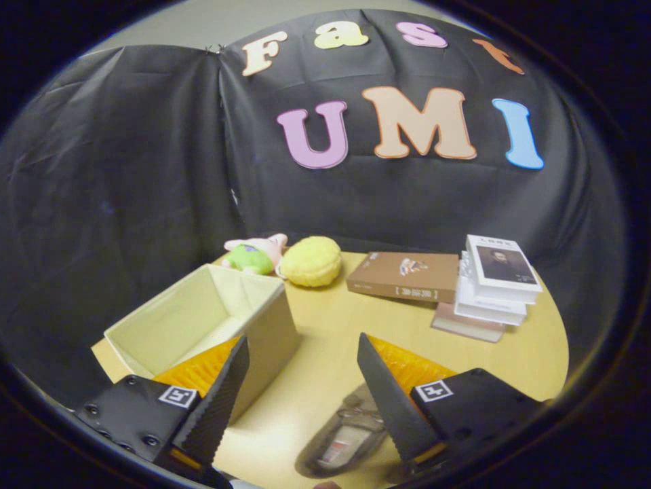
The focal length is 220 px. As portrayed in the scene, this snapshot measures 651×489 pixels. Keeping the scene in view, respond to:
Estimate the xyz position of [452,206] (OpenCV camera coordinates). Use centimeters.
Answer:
(45.0, -15.7, 68.4)

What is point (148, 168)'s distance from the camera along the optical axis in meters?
0.579

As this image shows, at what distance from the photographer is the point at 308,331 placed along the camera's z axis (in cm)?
41.5

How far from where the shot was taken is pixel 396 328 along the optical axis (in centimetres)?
39.5

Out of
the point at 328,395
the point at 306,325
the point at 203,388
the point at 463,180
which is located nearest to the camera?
the point at 203,388

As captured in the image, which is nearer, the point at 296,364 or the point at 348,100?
the point at 296,364

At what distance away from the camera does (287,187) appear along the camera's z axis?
92.8cm

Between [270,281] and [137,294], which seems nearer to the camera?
[270,281]

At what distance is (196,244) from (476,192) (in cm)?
111.7

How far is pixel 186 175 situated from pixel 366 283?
830 millimetres

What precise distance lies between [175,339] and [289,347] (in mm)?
227

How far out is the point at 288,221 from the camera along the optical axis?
1007 millimetres

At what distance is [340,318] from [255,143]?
2.933ft

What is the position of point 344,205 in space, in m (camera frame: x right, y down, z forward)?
(0.078, -0.177, 0.868)

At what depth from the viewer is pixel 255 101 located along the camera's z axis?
0.766 metres

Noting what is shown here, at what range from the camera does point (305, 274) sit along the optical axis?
0.532 meters

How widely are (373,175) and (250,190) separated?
1.906 ft

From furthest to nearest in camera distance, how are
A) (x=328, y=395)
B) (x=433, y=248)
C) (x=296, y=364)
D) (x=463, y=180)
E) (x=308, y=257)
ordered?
1. (x=433, y=248)
2. (x=463, y=180)
3. (x=308, y=257)
4. (x=296, y=364)
5. (x=328, y=395)

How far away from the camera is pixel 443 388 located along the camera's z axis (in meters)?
0.063

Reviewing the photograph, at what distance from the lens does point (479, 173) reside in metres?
0.581

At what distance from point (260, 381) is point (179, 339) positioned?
196 millimetres

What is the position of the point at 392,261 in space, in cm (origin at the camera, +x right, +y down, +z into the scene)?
(17.5, 5.0, 55.7)
